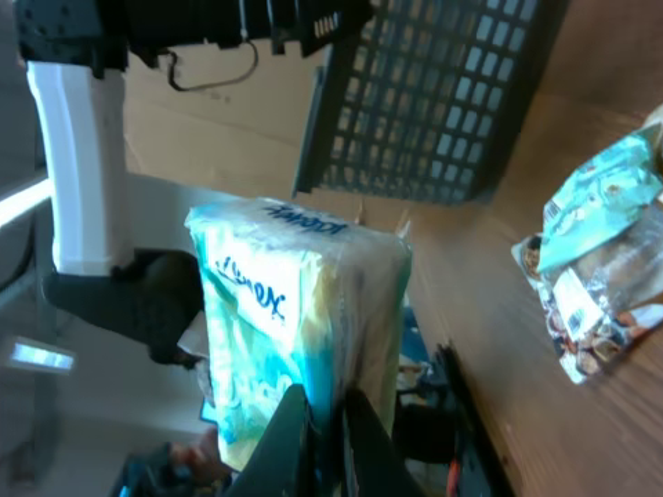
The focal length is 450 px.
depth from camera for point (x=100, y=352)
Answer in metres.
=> 3.843 metres
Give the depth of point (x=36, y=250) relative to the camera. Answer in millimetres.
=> 3504 millimetres
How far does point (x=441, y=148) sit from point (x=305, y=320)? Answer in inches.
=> 21.2 inches
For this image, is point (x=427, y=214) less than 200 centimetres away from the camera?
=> yes
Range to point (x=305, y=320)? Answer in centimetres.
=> 9.0 centimetres
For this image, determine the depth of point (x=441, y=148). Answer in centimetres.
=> 58.6 centimetres
